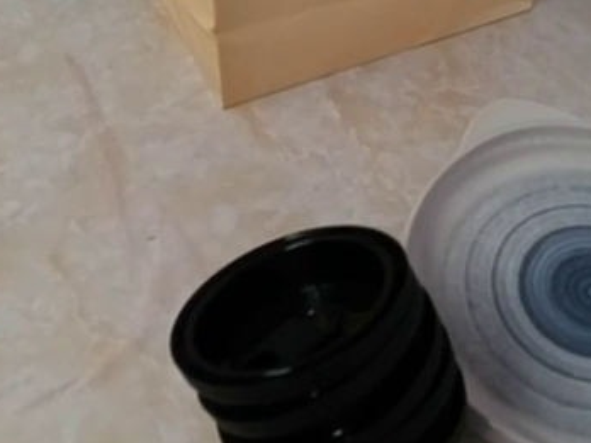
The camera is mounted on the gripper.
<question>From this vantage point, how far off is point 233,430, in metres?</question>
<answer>~0.291 m</answer>
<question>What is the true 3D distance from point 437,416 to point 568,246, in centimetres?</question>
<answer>~15.0 cm</answer>
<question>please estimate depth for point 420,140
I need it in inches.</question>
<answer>~18.3 in</answer>
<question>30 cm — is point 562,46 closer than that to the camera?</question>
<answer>No</answer>
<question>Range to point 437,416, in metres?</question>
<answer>~0.300 m</answer>
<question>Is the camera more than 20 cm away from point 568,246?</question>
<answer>Yes</answer>
